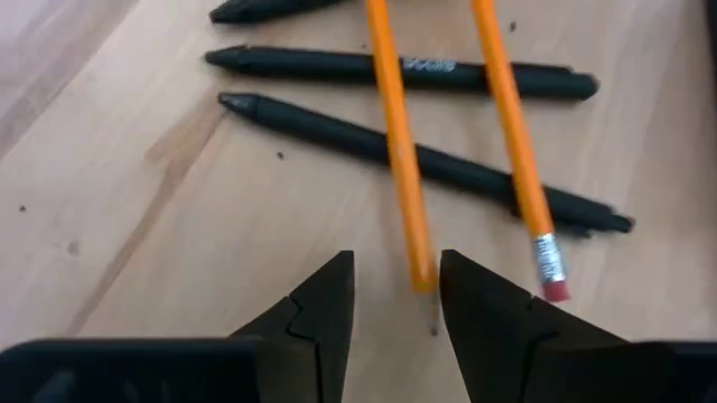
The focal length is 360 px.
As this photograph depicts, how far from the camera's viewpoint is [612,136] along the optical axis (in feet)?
0.45

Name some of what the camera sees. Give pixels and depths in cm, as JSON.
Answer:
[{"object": "orange pencil", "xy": [398, 168], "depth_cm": 10.7}]

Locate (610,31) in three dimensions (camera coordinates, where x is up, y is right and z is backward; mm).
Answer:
(72, 104, -150)

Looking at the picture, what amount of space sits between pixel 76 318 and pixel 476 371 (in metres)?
0.11

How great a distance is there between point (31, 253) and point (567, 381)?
0.13 m

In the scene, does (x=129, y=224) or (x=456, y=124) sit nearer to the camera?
(x=129, y=224)

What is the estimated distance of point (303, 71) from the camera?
4.71 inches

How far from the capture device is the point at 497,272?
4.71 inches

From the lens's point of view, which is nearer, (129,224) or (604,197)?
(129,224)

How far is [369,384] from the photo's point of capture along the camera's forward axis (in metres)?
0.11

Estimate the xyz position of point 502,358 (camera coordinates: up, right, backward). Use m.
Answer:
(-0.029, 0.027, -0.068)

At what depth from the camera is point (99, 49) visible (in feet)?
0.38

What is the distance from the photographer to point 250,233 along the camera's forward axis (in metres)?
0.11

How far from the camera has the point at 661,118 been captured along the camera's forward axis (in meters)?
0.14

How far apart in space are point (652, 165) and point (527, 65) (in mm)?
63

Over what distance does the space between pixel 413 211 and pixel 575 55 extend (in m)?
0.10

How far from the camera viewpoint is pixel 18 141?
10.7 cm
